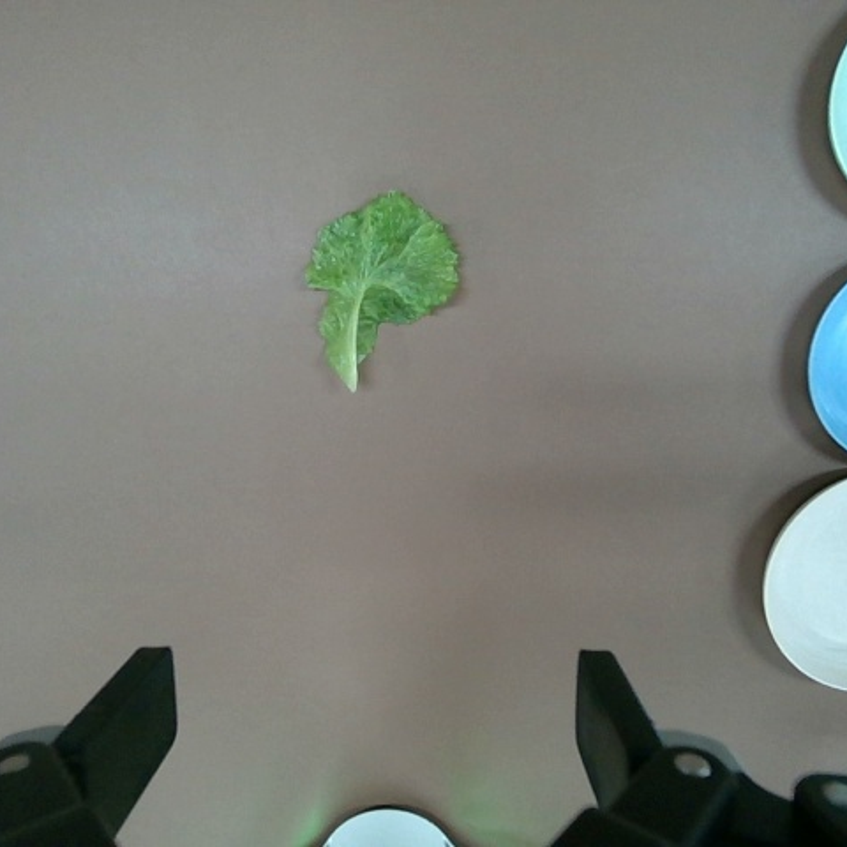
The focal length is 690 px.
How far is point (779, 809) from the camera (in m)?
0.10
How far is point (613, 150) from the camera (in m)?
0.59
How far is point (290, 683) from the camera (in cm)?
68.8
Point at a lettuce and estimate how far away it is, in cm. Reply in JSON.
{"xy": [383, 263], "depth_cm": 59.2}
